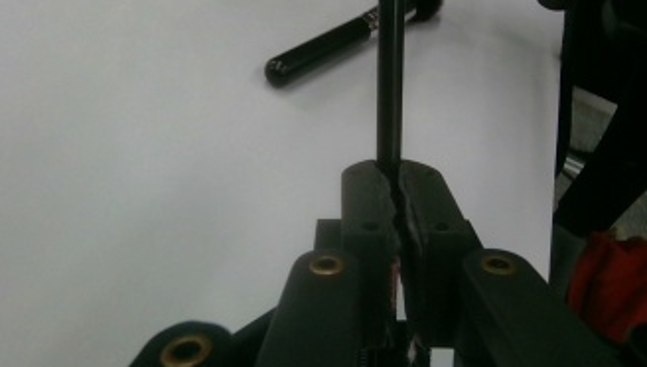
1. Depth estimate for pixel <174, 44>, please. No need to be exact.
10 inches.
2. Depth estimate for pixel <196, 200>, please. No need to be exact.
7 inches.
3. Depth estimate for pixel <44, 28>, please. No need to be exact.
9 inches.
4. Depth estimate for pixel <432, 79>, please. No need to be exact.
11 inches.
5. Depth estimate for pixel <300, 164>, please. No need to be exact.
8 inches.
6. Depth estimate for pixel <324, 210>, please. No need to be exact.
8 inches.
